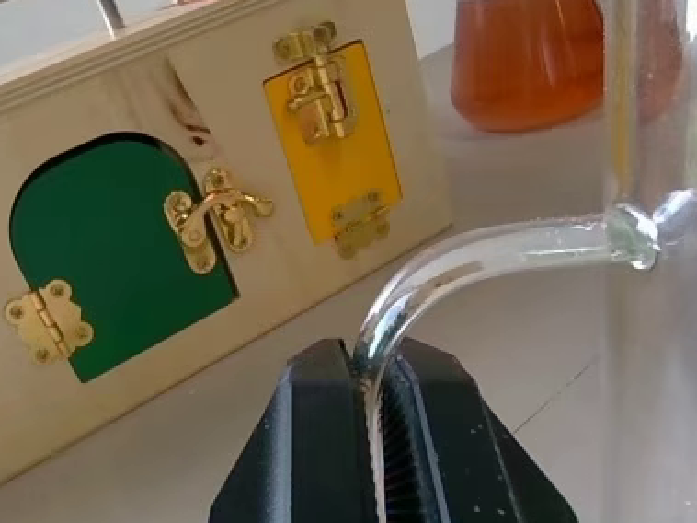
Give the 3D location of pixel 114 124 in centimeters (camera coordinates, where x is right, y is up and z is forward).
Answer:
(-7.9, 4.6, 24.3)

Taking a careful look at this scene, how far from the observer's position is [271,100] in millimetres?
275

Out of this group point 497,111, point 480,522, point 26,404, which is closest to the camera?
point 480,522

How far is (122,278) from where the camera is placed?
0.254m

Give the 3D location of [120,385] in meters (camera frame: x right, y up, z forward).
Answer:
(-0.084, -0.046, 0.261)

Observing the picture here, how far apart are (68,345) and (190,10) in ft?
0.408

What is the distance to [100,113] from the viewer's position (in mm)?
239

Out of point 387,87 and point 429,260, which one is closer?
point 429,260

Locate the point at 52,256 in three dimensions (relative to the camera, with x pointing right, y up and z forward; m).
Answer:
(-0.101, 0.002, 0.240)

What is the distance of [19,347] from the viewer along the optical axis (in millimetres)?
239

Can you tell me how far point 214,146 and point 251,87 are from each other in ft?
0.084

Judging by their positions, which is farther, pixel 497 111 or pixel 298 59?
pixel 497 111

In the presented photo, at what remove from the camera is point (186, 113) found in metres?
0.257

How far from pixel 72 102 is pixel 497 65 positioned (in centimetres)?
26.7

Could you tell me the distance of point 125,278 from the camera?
255mm

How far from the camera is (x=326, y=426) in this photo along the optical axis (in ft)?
0.235

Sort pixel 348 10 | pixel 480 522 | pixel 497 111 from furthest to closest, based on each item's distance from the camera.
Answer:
pixel 497 111 → pixel 348 10 → pixel 480 522

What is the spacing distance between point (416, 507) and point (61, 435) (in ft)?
0.719

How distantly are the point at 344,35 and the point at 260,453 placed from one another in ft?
0.792

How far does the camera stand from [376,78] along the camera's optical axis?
0.983 feet

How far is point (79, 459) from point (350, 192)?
0.149 meters

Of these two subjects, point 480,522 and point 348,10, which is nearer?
point 480,522

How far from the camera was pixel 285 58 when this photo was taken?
275 mm
